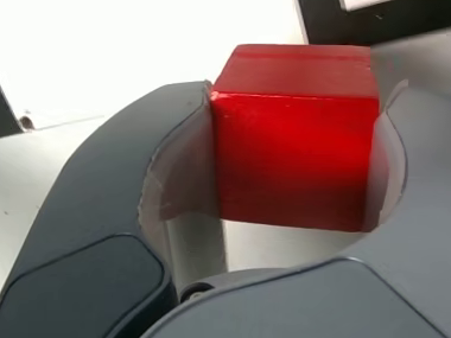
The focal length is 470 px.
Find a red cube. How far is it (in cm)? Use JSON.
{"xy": [296, 108], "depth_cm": 11.0}
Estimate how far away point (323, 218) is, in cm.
12.1
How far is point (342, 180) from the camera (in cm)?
11.5
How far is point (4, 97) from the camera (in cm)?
26.0
